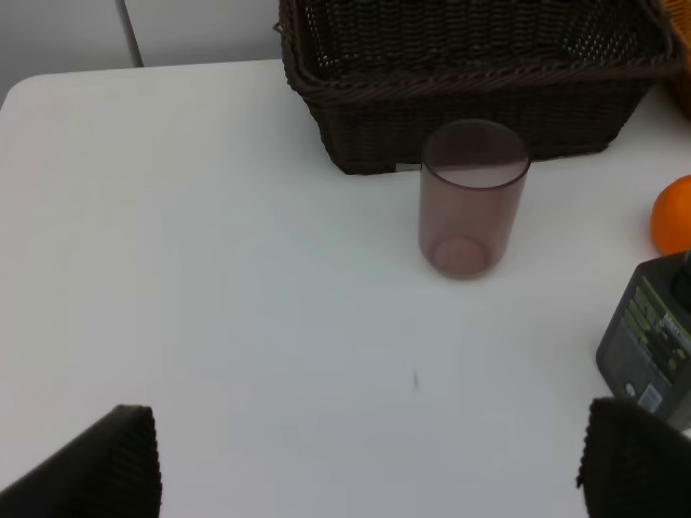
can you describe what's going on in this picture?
a white tabletop is seen from above, with a dark brown wicker basket at the back and a see-through mauve cup in front of it. on the right there's a round orange object and a dark box, both cut off by the edge of the photo. two black gripper fingers poke in at the bottom corners.
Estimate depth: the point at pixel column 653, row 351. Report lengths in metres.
approx. 0.362 m
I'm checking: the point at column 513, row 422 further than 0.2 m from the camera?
yes
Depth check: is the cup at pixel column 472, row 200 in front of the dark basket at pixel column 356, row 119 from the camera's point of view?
yes
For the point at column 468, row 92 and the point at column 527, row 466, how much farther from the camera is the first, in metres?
approx. 0.085 m
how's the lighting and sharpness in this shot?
it's evenly lit and mostly clear, though a little soft.
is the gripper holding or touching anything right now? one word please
nothing
